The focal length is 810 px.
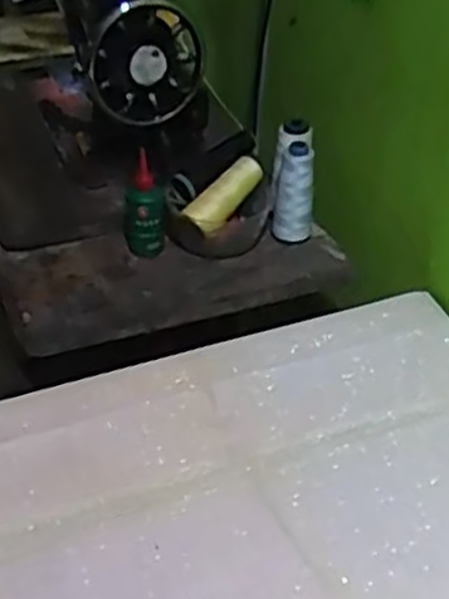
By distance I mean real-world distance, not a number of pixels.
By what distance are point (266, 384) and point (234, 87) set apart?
47.6 centimetres

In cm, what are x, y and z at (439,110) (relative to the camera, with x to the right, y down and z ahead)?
(20.8, -17.9, 81.9)

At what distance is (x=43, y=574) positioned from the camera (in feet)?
1.947

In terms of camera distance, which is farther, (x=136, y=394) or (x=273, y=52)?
(x=273, y=52)

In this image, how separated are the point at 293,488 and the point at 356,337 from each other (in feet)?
0.650

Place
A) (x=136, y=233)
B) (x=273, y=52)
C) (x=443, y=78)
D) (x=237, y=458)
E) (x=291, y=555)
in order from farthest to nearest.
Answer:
1. (x=273, y=52)
2. (x=136, y=233)
3. (x=443, y=78)
4. (x=237, y=458)
5. (x=291, y=555)

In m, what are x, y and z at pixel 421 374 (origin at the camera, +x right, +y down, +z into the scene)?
(0.189, 0.072, 0.771)

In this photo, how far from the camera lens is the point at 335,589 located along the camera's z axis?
590 mm

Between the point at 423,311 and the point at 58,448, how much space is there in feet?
1.303

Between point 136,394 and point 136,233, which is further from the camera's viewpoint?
point 136,233

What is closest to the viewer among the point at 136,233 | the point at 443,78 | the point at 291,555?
the point at 291,555

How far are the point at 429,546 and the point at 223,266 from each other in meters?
0.416

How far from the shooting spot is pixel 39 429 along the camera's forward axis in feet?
2.329

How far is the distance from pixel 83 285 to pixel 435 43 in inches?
16.61

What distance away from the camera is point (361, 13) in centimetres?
89.0

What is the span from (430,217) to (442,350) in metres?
0.140

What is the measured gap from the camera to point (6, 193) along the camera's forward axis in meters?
1.115

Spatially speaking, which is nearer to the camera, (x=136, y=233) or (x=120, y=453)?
(x=120, y=453)

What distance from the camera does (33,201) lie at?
1.088 m

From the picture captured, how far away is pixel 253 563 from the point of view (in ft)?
2.000

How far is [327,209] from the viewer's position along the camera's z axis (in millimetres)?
970

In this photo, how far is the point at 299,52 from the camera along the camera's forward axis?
0.995m

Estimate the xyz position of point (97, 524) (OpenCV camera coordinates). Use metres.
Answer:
(-0.104, 0.182, 0.636)
